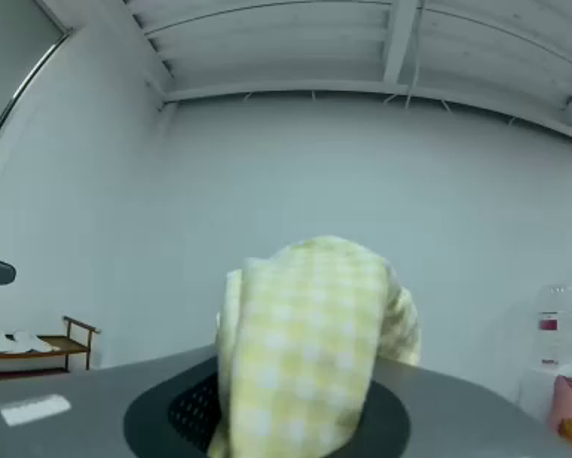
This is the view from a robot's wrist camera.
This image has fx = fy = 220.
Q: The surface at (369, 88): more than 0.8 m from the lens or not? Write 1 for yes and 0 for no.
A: 1
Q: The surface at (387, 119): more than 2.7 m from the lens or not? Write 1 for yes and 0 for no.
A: 0
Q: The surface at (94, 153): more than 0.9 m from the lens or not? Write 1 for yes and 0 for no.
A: 1
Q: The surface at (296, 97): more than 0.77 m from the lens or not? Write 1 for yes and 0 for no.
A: 1
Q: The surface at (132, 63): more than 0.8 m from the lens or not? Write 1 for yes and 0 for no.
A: 1
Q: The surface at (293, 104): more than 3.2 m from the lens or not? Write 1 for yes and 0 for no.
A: 0
